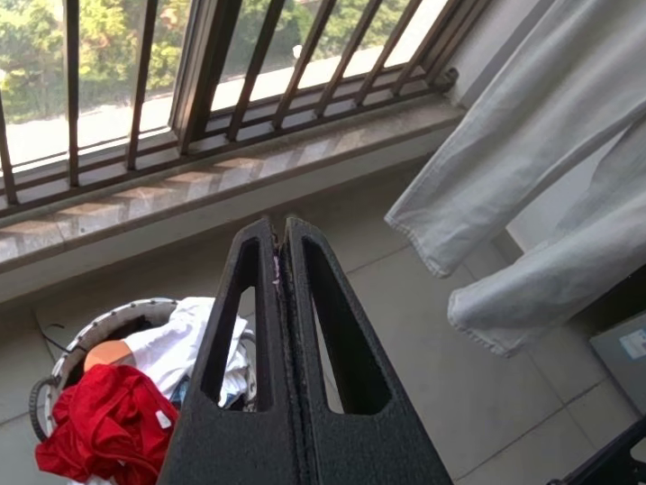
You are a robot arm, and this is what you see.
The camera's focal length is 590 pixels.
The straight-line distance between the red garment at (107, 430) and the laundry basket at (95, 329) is 24 cm.
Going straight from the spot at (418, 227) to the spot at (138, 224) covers 61 cm.
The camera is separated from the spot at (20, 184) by 110 cm.
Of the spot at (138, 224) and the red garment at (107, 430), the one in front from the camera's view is the red garment at (107, 430).
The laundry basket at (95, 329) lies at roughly 106 cm from the camera.
